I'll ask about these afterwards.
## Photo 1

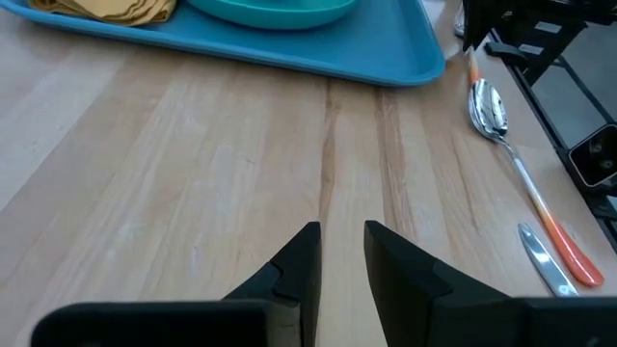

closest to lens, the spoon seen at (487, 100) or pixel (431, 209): pixel (431, 209)
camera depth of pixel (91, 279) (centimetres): 16.9
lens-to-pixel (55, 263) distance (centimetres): 17.1
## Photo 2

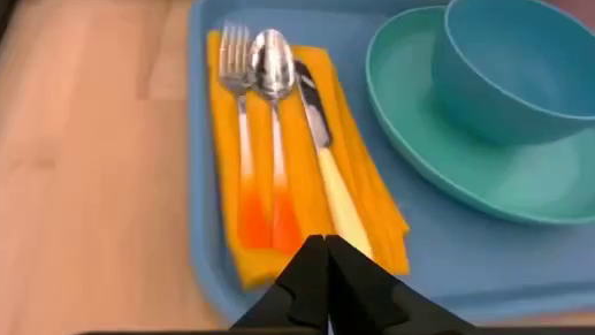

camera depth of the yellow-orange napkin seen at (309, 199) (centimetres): 27.0
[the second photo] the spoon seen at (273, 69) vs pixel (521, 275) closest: pixel (521, 275)
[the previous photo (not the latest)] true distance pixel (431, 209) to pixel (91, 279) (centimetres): 22.4
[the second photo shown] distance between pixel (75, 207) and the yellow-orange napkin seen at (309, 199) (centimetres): 16.2
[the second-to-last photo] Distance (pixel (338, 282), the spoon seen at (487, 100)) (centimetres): 23.8
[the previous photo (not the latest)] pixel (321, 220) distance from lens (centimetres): 21.5
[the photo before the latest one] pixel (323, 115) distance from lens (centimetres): 28.3
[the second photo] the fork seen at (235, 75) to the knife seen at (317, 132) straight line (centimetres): 8.8
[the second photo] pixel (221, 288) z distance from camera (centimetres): 21.5
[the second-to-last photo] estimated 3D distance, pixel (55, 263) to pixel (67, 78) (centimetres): 17.0
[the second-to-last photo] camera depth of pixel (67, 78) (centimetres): 26.0
